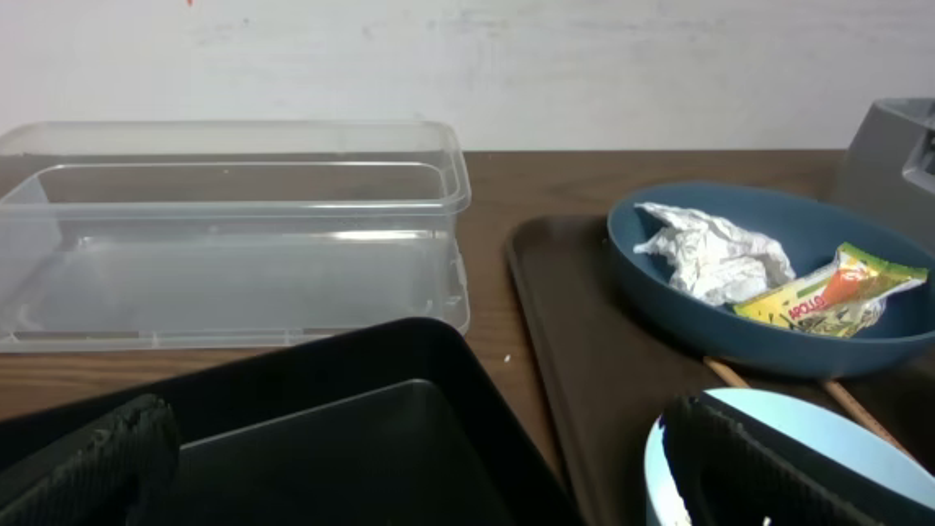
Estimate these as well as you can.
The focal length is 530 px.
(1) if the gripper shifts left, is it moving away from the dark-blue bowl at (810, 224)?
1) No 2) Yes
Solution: 2
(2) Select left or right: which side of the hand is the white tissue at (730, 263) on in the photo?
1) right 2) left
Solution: 1
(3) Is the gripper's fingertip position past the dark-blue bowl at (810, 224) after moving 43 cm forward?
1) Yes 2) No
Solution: 1
